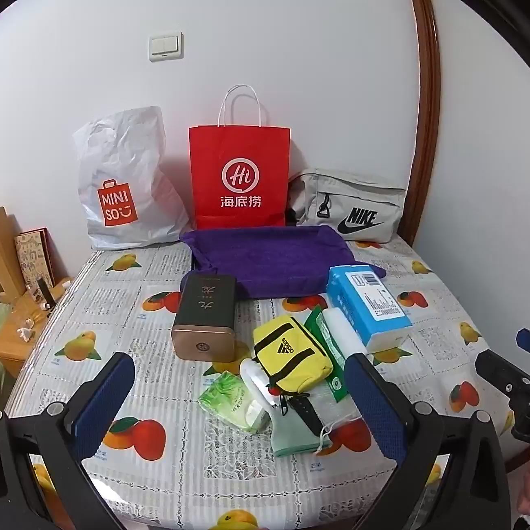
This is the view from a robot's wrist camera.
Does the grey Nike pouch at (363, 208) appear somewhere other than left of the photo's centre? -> Yes
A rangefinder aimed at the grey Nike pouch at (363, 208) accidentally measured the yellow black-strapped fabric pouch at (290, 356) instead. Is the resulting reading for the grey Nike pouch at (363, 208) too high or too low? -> Too low
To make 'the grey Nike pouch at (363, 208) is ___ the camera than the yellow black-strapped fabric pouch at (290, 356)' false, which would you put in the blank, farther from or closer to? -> Closer to
